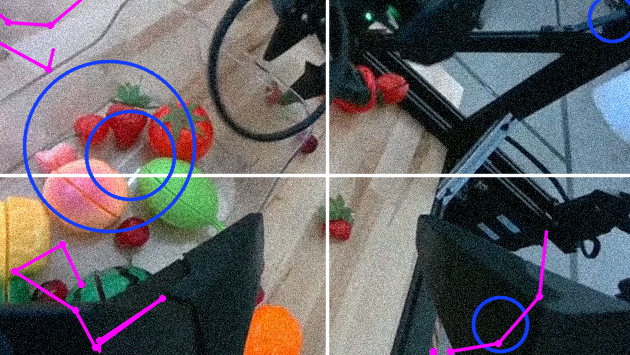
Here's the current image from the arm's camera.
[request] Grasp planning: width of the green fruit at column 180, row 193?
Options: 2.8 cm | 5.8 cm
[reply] 5.8 cm
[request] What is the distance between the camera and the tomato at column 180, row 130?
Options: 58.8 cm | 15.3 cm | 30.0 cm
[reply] 30.0 cm
